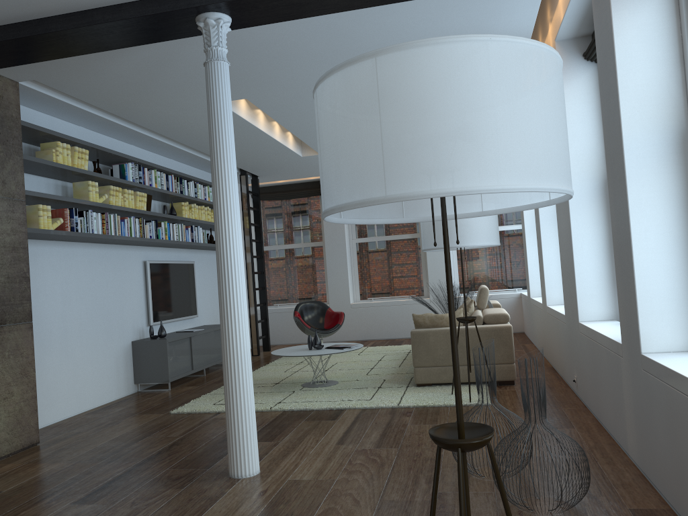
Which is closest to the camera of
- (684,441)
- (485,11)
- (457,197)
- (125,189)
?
(457,197)

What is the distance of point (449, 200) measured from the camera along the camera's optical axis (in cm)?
204

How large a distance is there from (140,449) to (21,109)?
3353 millimetres

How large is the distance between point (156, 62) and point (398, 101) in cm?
392

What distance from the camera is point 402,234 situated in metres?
10.9

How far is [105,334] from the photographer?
6528 mm

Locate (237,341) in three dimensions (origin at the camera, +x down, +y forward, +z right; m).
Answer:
(0.52, 3.69, -0.66)

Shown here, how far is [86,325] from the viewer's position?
6223 millimetres

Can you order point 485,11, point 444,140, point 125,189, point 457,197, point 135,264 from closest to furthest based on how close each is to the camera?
point 444,140
point 457,197
point 485,11
point 125,189
point 135,264

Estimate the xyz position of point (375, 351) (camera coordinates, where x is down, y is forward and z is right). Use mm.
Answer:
(1409, 9019, 473)

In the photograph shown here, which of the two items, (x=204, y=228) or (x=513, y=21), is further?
(x=204, y=228)

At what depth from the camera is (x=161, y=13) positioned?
3.69 meters

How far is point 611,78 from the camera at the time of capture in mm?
3246

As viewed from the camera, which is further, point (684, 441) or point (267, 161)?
point (267, 161)

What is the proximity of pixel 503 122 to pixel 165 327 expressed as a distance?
7102 mm

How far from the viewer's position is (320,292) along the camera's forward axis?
1121 cm

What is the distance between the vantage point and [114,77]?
5.02 metres

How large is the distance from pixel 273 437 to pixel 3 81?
11.7ft

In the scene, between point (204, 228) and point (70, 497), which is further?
point (204, 228)

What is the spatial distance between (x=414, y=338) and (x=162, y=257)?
12.2ft

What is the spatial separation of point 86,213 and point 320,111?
15.9ft

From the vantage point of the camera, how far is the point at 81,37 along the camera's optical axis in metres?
3.95

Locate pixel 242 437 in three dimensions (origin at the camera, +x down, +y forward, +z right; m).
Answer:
(1.11, 3.67, -0.62)
